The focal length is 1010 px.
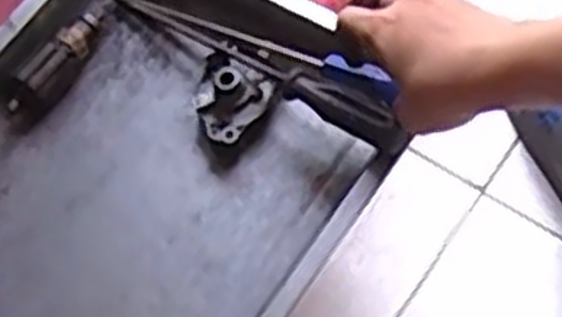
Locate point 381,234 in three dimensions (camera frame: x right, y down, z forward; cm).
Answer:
(8.6, 6.5, 86.1)

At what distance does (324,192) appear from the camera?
0.676 metres

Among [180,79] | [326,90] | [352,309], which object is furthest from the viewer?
[352,309]

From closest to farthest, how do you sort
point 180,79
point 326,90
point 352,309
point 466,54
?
point 466,54, point 326,90, point 180,79, point 352,309

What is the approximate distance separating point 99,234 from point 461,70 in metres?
0.293

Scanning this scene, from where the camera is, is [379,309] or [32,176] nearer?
[32,176]

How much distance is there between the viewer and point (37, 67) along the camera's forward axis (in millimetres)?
698

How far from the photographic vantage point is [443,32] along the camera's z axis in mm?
517

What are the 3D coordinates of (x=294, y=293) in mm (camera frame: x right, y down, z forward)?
(8, 81, 609)

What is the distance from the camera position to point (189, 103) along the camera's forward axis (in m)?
0.714

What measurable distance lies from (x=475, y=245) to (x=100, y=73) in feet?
1.142

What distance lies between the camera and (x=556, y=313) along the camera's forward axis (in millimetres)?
820

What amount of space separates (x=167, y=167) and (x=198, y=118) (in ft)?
0.132

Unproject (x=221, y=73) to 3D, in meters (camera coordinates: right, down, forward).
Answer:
(-0.040, -0.057, 0.677)

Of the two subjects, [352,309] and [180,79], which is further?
[352,309]

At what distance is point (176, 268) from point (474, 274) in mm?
293

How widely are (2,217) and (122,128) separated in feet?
0.340

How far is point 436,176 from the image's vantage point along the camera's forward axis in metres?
0.885

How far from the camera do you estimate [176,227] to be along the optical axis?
0.674 m

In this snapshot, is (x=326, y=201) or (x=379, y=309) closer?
(x=326, y=201)

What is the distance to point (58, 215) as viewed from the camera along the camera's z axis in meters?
0.681

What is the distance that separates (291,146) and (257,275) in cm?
9.2

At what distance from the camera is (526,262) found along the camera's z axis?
33.15 inches
